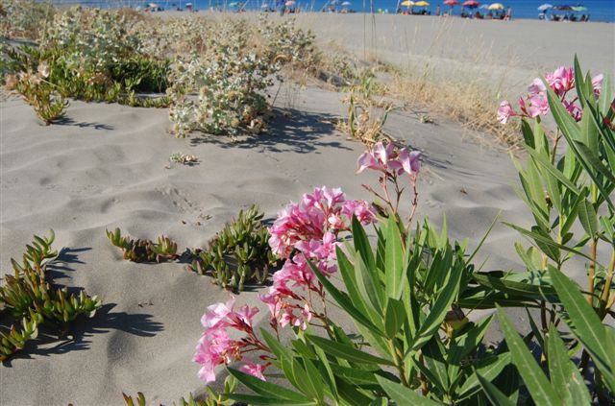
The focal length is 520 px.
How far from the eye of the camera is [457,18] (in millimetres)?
33844

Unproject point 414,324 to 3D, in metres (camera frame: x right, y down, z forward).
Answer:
(0.24, 0.27, 1.14)

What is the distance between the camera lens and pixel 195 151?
4.57 m

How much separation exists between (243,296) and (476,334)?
160 centimetres

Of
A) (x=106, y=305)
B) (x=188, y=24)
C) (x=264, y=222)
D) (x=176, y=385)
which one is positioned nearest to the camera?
(x=176, y=385)

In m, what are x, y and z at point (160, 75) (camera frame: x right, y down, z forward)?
(-1.80, -1.57, 6.41)

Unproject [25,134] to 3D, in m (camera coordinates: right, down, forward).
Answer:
(-2.57, -0.62, 4.75)

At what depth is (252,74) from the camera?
510 centimetres

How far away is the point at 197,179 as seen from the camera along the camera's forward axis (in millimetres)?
4039

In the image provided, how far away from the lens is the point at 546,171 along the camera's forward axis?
150 cm

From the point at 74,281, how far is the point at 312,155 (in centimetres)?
251

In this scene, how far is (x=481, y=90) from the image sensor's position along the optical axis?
765 centimetres

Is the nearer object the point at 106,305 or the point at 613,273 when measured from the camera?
the point at 613,273

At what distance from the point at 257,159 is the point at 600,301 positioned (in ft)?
11.1

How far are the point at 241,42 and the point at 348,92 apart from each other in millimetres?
1767

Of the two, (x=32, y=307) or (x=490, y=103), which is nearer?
(x=32, y=307)

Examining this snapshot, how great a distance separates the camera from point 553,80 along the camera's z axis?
1.85 metres

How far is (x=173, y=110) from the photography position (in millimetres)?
4879

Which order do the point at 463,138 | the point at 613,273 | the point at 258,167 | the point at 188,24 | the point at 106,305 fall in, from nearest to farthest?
the point at 613,273 → the point at 106,305 → the point at 258,167 → the point at 463,138 → the point at 188,24

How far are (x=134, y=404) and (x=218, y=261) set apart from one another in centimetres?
92

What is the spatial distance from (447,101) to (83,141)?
184 inches

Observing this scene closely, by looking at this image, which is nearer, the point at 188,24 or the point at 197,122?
the point at 197,122

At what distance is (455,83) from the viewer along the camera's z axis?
25.8 feet
